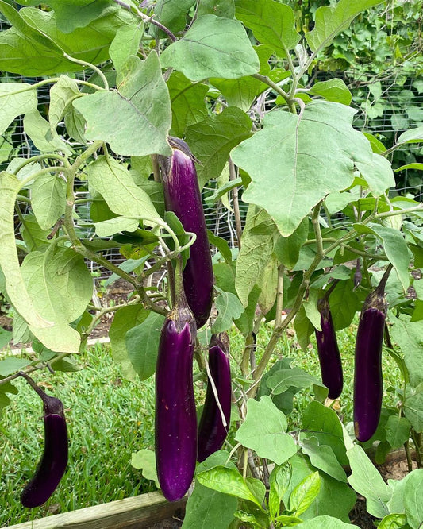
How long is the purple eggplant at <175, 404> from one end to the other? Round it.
10 inches
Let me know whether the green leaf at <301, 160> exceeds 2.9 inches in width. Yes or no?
yes
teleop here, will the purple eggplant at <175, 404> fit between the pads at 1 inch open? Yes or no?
no
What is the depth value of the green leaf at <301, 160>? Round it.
39 inches
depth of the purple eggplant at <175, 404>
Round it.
42 inches
